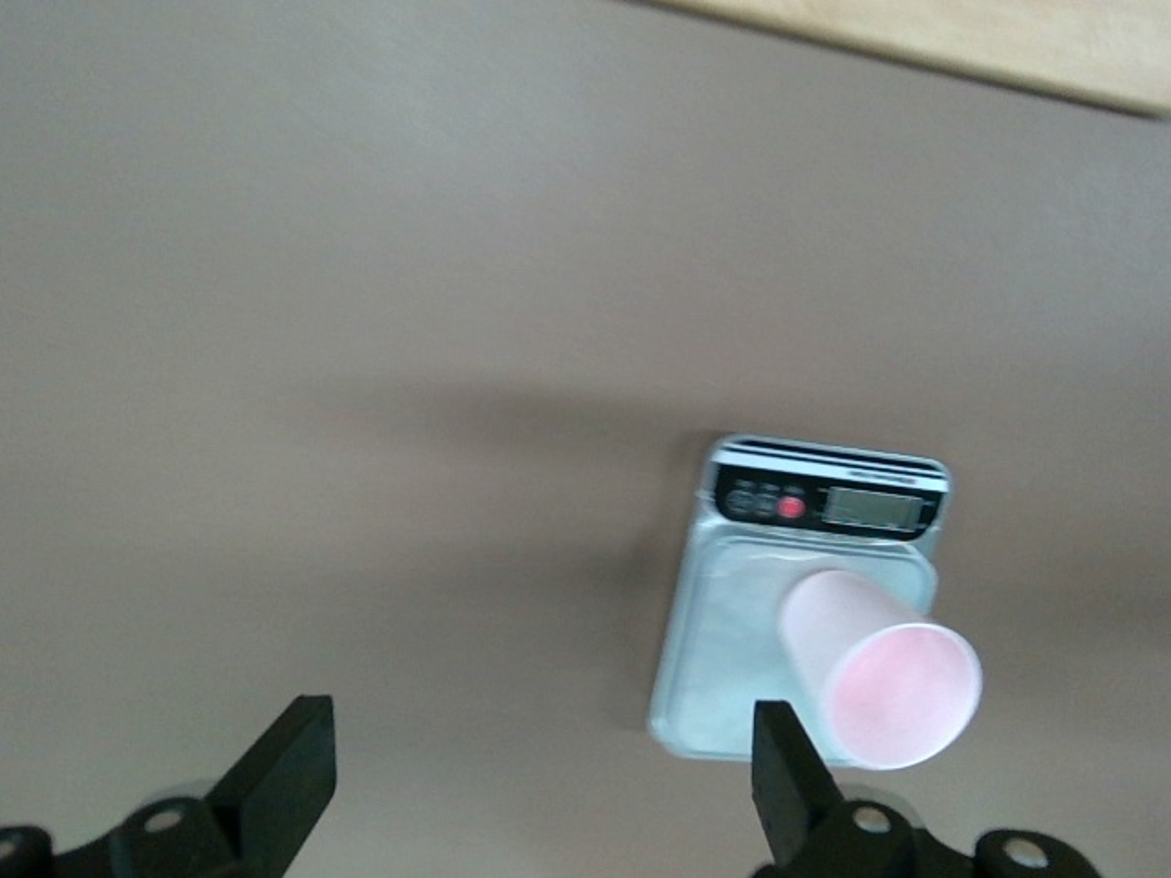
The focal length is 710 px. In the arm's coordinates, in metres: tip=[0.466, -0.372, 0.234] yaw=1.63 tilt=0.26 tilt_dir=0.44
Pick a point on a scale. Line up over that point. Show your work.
Scale: pixel (787, 511)
Going straight down, the gripper lands at: (527, 420)
Gap right in the image: about 0.143 m
Gap up in the image: about -0.055 m
Image right, in the arm's axes = (cos(yaw), sin(yaw)) = (cos(1.63), sin(1.63)) = (-0.059, 0.998)
Image up, in the arm's axes = (-sin(yaw), cos(yaw)) = (-0.998, -0.059)
Move = gap right * image right + gap up * image up = 0.143 * (-0.059, 0.998) + (-0.055) * (-0.998, -0.059) = (0.046, 0.146) m
Target = tip + move = (0.466, -0.372) + (0.046, 0.146) = (0.512, -0.226) m
Length of the move = sqrt(0.046^2 + 0.146^2) = 0.153 m
Lined up before the move (within 0.02 m)? 0.153 >= 0.02, so no
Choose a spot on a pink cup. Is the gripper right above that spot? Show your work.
Pink cup: pixel (868, 694)
Going straight down, the gripper lands at: (527, 420)
Gap right in the image: about 0.153 m
Gap up in the image: about -0.109 m
Image right, in the arm's axes = (cos(yaw), sin(yaw)) = (cos(1.63), sin(1.63)) = (-0.059, 0.998)
Image up, in the arm's axes = (-sin(yaw), cos(yaw)) = (-0.998, -0.059)
Move = gap right * image right + gap up * image up = 0.153 * (-0.059, 0.998) + (-0.109) * (-0.998, -0.059) = (0.100, 0.159) m
Target = tip + move = (0.466, -0.372) + (0.100, 0.159) = (0.566, -0.213) m
Length of the move = sqrt(0.100^2 + 0.159^2) = 0.188 m
Lined up (within 0.02 m)? 0.188 >= 0.02, so no
